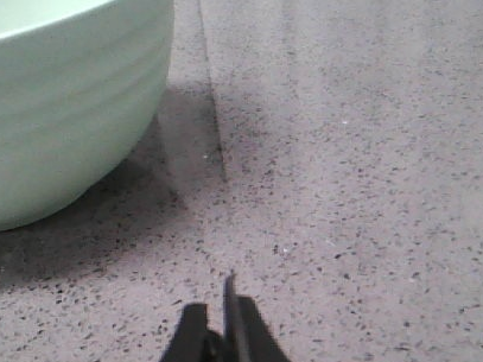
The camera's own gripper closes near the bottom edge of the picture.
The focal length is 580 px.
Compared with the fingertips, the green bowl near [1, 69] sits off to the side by 67 millimeters to the left.
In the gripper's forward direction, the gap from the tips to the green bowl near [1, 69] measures 80 millimeters.
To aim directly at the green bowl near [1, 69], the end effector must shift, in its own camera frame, up.
